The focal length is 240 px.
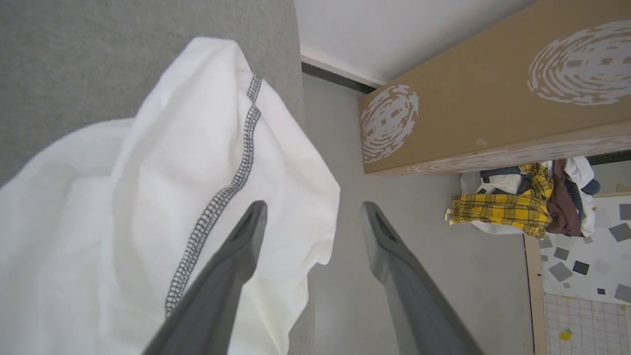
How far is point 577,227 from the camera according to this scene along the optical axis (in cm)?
80.4

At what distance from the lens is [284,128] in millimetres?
211

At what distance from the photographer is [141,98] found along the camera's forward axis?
0.17 meters

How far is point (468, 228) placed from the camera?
43.91 inches

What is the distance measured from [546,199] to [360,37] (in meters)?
0.85

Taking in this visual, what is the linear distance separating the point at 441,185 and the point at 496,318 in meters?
0.75

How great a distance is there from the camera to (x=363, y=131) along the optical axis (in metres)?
0.77

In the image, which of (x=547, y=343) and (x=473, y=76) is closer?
(x=473, y=76)

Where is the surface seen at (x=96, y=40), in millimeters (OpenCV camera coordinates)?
(-147, -105, 155)

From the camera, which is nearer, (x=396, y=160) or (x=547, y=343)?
(x=396, y=160)

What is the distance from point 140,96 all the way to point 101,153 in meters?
0.05

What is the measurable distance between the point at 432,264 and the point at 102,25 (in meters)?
1.03

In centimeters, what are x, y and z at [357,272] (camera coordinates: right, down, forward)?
(12.2, 22.1, 71.0)

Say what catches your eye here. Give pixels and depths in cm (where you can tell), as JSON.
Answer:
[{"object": "cardboard box", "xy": [468, 98], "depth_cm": 48.7}, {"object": "floor", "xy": [339, 296], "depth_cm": 66.4}, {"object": "dark zigzag stitching", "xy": [217, 207]}, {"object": "garment", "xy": [148, 197]}]

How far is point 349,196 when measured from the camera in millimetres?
726

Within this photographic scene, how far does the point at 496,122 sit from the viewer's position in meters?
0.45

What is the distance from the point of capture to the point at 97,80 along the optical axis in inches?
5.99

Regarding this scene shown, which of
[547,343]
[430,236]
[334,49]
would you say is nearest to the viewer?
[334,49]
